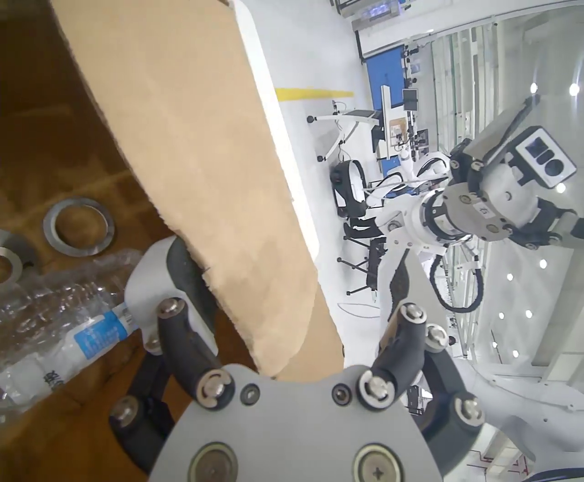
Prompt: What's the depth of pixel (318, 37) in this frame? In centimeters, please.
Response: ~278.6 cm.

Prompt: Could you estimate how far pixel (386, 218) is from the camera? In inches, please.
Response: ~13.9 in.

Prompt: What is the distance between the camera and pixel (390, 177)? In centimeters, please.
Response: ~255.2 cm.

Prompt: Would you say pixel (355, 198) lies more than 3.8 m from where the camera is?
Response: No.

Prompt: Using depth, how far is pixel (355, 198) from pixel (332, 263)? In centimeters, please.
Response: ~81.6 cm.

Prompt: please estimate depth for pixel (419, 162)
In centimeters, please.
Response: ~234.1 cm.

